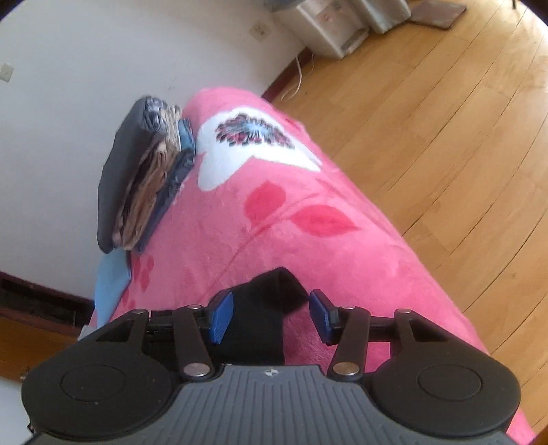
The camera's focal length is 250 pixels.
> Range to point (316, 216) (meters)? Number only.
0.210
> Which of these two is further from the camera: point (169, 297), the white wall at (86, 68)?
white wall at (86, 68)
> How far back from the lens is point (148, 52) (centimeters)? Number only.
83.0
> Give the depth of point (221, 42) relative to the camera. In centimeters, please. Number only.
93.5
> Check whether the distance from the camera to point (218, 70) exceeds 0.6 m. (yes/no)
yes
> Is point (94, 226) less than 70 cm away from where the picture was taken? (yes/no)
no
